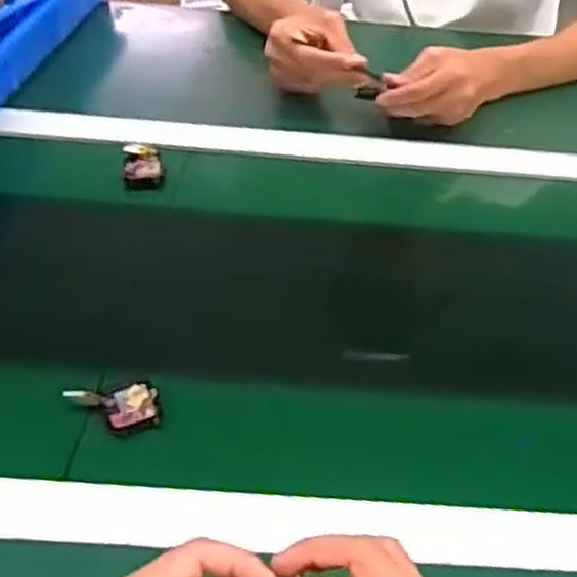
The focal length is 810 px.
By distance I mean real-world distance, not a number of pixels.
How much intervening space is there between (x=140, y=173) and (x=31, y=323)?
17.5 cm

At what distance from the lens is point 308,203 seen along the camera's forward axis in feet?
2.763

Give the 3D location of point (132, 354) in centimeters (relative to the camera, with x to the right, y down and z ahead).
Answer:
(-15.1, 6.6, 83.1)

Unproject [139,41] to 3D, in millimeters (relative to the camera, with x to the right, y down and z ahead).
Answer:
(-177, -302, 1031)

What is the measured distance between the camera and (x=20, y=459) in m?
0.737

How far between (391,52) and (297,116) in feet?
0.789

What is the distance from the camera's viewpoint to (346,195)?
0.849 m

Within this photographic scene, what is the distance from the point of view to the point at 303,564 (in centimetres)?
41.7

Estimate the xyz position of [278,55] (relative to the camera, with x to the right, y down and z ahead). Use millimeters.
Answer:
(-6, -234, 828)

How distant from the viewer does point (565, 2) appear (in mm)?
1076

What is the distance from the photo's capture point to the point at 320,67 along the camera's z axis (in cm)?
82.2

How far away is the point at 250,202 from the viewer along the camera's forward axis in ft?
2.707

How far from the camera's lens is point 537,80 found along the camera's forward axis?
34.56 inches

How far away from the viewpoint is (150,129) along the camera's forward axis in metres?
0.791
